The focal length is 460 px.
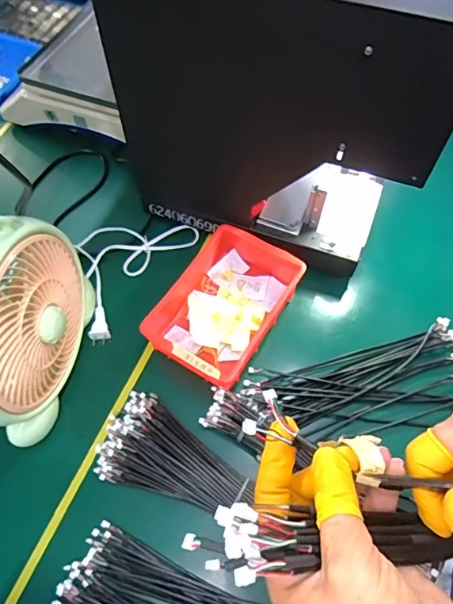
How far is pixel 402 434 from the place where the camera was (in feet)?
1.813

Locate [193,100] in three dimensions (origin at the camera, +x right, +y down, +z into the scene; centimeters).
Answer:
(-3.4, -21.0, 47.7)

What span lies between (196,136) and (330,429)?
0.376 metres

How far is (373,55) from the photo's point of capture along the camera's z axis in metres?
0.366

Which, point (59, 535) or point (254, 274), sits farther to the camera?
point (254, 274)

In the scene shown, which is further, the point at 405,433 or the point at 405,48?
the point at 405,433

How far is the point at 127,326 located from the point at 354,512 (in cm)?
46.2

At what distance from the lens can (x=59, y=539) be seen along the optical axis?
1.584 ft

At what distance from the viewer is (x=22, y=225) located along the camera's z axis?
43.4 centimetres

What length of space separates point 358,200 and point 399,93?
0.707 feet

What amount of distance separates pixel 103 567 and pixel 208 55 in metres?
0.520

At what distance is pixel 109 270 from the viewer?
64.4cm

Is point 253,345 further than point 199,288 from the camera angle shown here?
No

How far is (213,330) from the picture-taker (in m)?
0.594

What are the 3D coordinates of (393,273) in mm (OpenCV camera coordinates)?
(239, -40, 655)

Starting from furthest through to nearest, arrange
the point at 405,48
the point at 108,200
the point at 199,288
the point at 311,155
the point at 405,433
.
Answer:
the point at 108,200 > the point at 199,288 > the point at 405,433 > the point at 311,155 > the point at 405,48

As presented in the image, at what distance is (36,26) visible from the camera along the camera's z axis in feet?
3.054

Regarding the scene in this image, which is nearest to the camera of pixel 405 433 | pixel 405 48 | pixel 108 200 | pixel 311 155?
pixel 405 48

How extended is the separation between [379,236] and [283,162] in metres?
0.233

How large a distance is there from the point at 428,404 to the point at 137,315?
0.391 m

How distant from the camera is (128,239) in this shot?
0.666 meters

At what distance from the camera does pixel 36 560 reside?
46.8cm

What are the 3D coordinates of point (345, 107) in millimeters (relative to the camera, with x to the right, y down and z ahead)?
(109, -177, 416)
